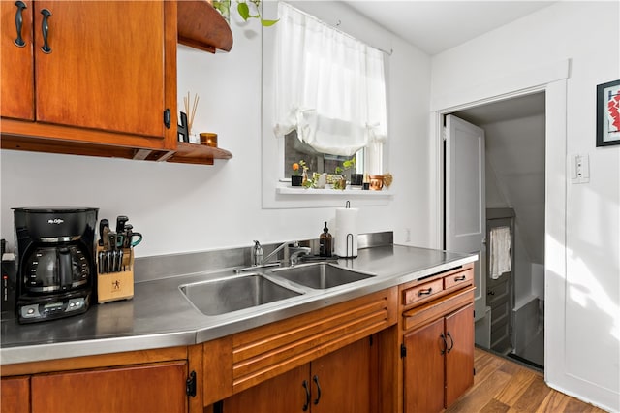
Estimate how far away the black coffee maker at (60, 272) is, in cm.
90.8
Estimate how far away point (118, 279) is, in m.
1.064
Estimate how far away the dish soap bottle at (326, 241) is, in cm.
187.1
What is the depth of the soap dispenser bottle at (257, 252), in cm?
161.4
